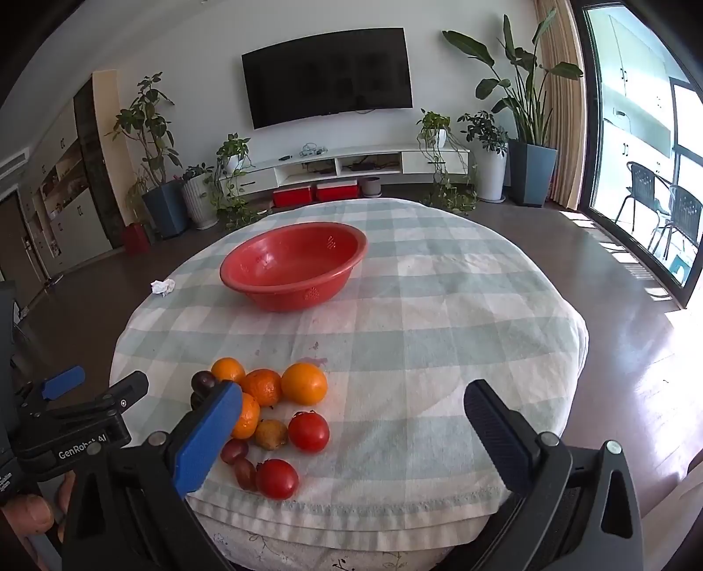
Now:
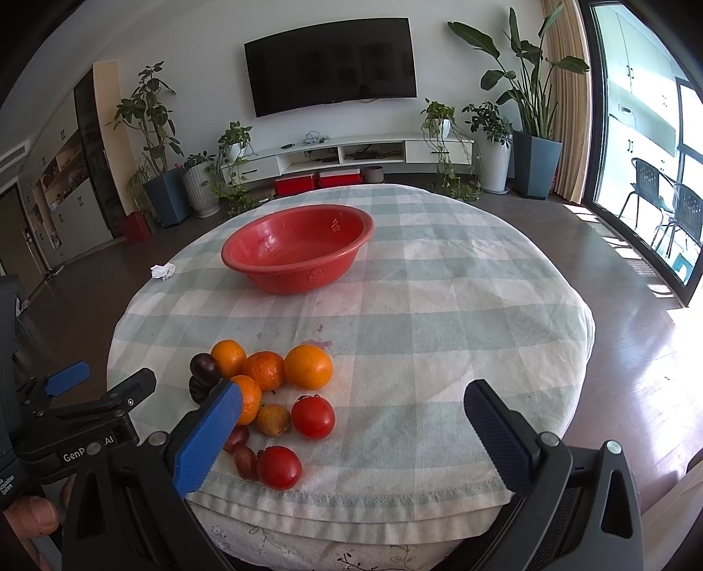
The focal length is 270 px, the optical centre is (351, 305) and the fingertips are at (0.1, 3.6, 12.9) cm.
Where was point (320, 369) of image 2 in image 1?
[315, 386]
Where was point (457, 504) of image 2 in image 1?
[445, 513]
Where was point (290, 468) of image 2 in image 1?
[287, 479]
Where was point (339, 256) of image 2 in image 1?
[334, 276]
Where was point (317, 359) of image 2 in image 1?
[313, 377]
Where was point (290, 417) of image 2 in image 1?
[287, 431]
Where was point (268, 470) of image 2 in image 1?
[266, 481]
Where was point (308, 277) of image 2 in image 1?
[304, 296]
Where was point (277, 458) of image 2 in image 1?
[275, 470]
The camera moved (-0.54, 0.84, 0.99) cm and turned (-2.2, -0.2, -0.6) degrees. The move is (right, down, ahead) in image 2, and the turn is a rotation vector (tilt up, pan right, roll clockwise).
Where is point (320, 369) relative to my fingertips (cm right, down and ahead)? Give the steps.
In image 1: (315, 386)
Lens distortion: small
Without the rotation = (315, 386) rotated by (2.2, 0.2, 0.6) degrees = (316, 374)
Disparity in y = 374 − 369 = 5 px, too small to triangulate
Estimated depth ≈ 20.8 cm
Right of the camera = (x − centre x) × depth / focal length = (320 − 351) × 20.8 / 270 = -2.4 cm
Down from the camera = (y − centre y) × depth / focal length = (369 − 305) × 20.8 / 270 = 4.9 cm
Offset = (right, down, depth) − fingertips = (-2.4, 4.9, 20.8) − (0.1, 3.6, 12.9) = (-2.5, 1.3, 7.9) cm
Between the fingers? no
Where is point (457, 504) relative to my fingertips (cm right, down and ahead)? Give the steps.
In image 1: (445, 513)
Lens distortion: too large to triangulate
Estimated depth ≈ 12.9 cm
Right of the camera ≈ 6.8 cm
Down from the camera ≈ 12.8 cm
Offset = (right, down, depth) − fingertips = (6.8, 12.8, 12.9) − (0.1, 3.6, 12.9) = (6.7, 9.2, 0.0) cm
Between the fingers? no
